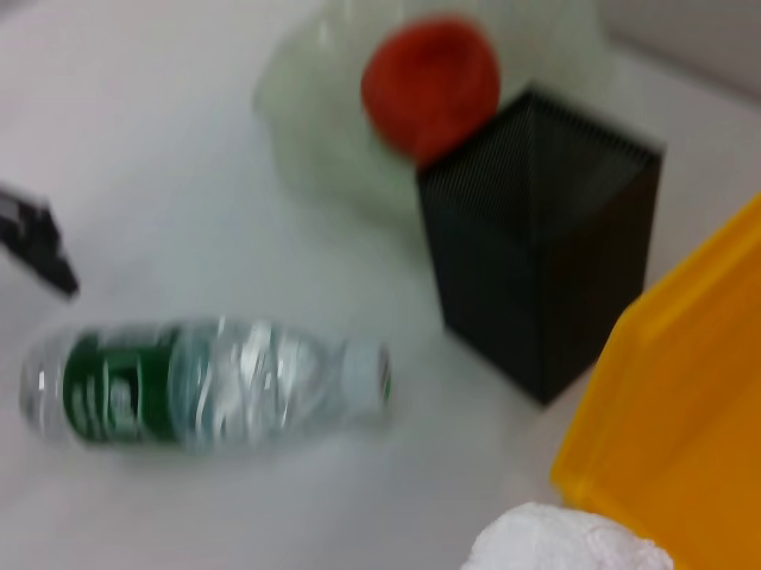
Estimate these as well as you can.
the bottle cap width, estimated:
2.4 cm
